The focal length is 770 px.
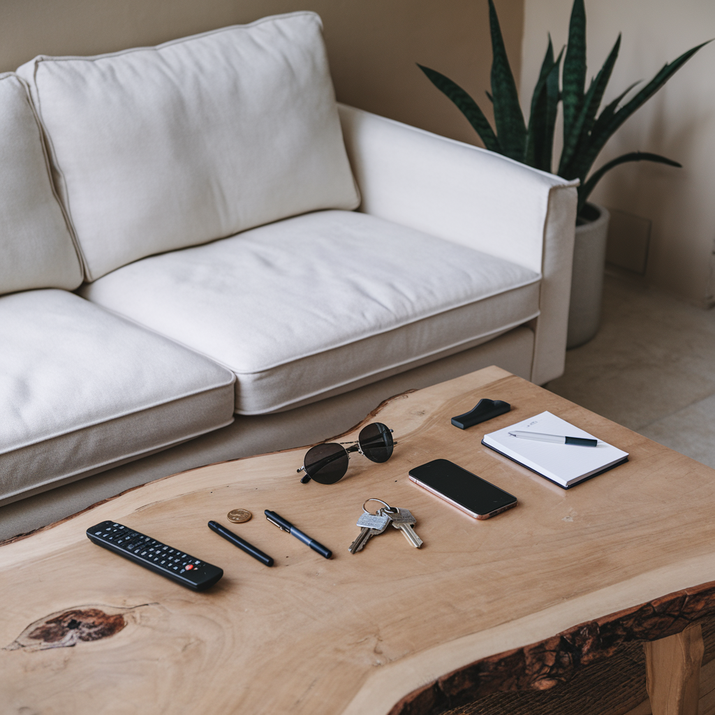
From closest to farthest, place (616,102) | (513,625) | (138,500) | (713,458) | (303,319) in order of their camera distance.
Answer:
1. (513,625)
2. (138,500)
3. (303,319)
4. (713,458)
5. (616,102)

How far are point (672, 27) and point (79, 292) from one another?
1999 mm

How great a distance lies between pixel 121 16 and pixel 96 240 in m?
0.67

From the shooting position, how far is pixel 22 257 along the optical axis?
167 centimetres

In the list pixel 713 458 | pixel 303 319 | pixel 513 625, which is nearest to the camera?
pixel 513 625

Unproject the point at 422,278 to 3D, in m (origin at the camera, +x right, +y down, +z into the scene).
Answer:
(0.14, -0.17, 1.69)

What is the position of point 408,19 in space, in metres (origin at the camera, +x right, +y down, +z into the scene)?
(0.17, -1.13, 2.57)

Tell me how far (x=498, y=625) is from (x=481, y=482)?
26 cm

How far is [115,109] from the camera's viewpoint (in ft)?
5.78

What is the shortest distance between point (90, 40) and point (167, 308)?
87 cm

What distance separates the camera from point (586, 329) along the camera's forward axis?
2.40m

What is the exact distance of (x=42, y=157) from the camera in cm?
172

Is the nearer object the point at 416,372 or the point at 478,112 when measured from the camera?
the point at 416,372

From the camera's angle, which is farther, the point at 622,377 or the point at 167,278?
the point at 622,377

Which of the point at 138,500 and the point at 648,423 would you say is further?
the point at 648,423

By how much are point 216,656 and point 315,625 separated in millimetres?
110

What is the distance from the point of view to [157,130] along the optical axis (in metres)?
1.80

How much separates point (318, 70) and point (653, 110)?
1225mm

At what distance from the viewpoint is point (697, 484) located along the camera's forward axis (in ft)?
3.47

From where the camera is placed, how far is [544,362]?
6.39 ft

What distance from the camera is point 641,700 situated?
3.97ft

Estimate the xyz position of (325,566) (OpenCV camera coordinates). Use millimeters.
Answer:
(-38, 252, 925)

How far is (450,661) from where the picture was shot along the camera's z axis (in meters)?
0.79
